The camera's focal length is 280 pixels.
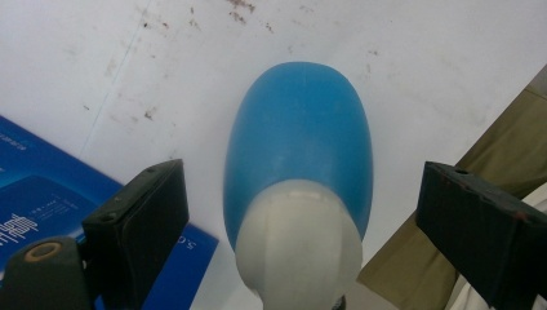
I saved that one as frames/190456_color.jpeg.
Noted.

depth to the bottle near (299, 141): 0.080 m
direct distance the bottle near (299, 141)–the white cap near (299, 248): 0.031 m
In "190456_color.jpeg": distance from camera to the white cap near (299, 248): 0.061 m
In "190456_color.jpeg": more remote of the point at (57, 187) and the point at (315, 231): The point at (57, 187)
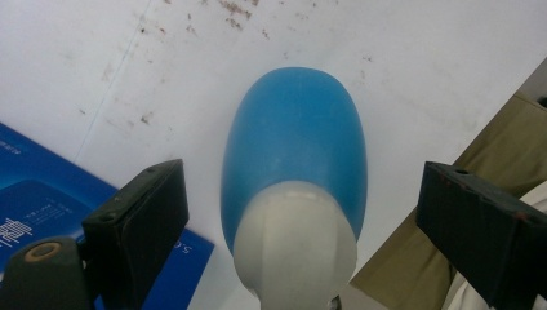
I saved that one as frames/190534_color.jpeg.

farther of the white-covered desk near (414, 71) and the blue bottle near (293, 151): The white-covered desk
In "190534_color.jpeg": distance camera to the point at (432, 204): 0.091 m
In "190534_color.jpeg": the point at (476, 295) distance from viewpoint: 0.352 m
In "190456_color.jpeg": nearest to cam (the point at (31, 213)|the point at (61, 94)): The point at (31, 213)
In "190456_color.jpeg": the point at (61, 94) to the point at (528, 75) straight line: 0.402 m
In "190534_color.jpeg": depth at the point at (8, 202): 0.191 m
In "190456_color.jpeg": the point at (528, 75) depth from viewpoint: 0.229 m
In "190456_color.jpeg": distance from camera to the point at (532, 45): 0.224 m
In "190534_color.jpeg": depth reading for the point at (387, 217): 0.268 m
